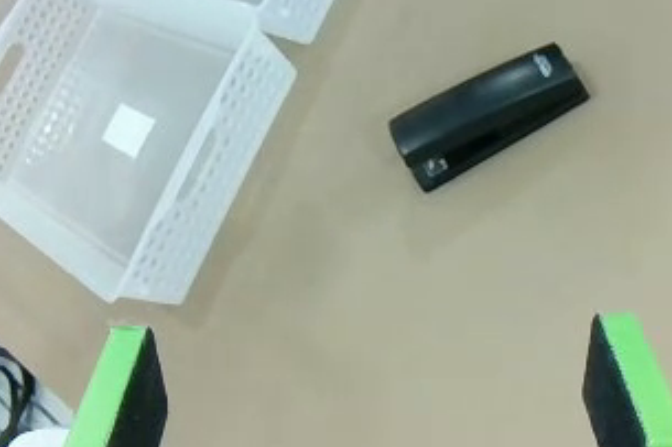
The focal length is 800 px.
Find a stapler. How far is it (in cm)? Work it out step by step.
Location: (492, 117)
Endpoints: (402, 160), (570, 64)
Apparent size = √((570 - 402)² + (160 - 64)²) = 193 px
True size ≈ 11.3 cm
Distance from the camera = focal length · true size / apparent size = 800 · 11.3 / 193 = 46.8 cm
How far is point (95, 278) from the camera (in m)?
0.512
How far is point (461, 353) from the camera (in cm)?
44.9
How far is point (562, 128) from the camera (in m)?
0.474
